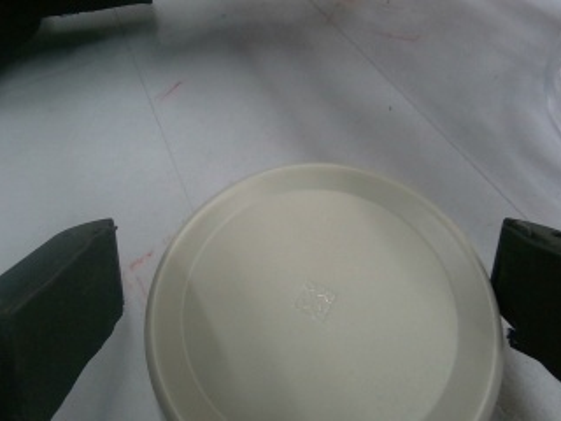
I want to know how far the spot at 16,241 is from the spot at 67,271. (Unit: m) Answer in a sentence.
distance from the spot at 16,241 to the spot at 67,271 is roughly 0.078 metres
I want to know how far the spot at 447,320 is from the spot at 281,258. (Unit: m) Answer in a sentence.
distance from the spot at 447,320 to the spot at 281,258 is roughly 0.040 metres
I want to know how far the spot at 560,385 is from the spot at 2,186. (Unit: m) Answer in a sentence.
distance from the spot at 560,385 to the spot at 2,186 is roughly 0.185 metres
